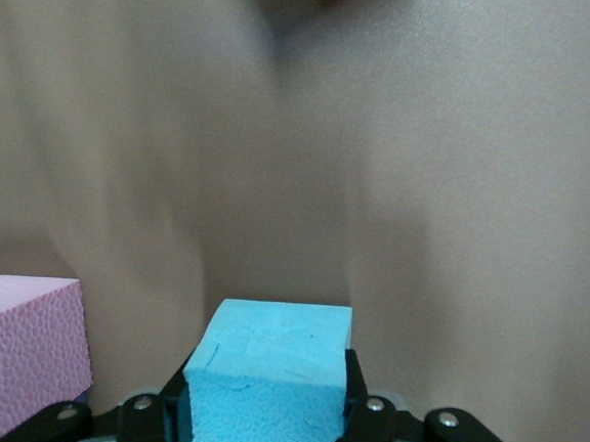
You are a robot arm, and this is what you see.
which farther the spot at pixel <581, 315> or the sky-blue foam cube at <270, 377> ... The spot at pixel <581, 315>
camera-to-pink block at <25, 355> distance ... 7 inches
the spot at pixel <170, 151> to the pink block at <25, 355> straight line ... 4 inches
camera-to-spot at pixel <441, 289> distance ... 7 inches
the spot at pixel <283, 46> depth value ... 7 inches
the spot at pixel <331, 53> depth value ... 6 inches
